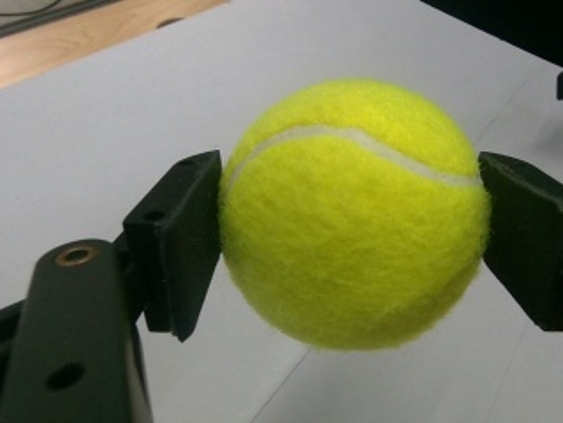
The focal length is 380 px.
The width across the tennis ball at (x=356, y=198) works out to 0.07 meters.
